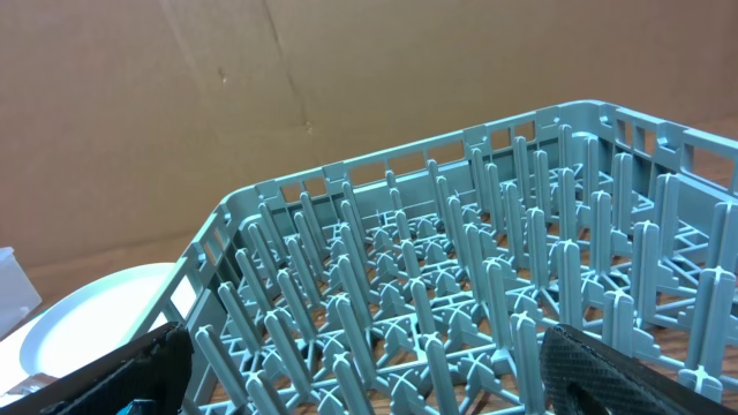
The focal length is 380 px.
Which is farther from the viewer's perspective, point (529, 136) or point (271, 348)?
point (529, 136)

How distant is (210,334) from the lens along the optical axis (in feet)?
0.87

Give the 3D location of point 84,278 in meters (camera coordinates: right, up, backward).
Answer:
(-0.488, -0.126, -0.643)

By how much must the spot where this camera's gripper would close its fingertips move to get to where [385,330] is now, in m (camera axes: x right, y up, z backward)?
(0.018, -0.074, -0.231)

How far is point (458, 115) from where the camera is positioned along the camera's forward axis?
576mm

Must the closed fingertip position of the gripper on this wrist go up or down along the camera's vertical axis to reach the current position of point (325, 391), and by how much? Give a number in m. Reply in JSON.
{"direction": "down", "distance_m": 0.108}

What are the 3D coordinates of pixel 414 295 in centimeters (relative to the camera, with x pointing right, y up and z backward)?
(4.2, -7.8, -32.3)

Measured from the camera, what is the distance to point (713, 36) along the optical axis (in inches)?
20.08

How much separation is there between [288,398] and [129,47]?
56.3 cm

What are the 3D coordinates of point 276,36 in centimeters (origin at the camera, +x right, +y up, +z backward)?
(-13.0, 24.7, -54.3)

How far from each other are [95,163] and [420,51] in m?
0.59

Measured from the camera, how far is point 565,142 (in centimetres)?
46.5

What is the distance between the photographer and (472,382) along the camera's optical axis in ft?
0.84

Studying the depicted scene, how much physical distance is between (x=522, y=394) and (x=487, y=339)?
0.07m

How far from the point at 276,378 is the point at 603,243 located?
295 mm

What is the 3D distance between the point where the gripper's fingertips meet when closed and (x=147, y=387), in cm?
4.9

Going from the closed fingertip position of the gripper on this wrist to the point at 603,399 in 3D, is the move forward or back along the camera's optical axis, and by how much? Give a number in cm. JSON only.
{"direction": "back", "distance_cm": 2.2}

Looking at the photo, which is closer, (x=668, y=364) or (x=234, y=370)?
(x=668, y=364)

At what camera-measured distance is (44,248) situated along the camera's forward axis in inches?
29.49

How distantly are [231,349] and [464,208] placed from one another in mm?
317

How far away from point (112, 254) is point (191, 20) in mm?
461

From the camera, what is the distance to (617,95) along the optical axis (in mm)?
549

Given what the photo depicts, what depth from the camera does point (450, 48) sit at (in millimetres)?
536

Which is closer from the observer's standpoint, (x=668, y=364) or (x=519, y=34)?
(x=668, y=364)

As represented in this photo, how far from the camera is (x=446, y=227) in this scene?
435 mm

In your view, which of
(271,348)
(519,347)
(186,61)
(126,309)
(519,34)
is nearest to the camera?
(519,347)

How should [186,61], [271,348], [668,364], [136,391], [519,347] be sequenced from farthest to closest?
[186,61] → [271,348] → [668,364] → [519,347] → [136,391]
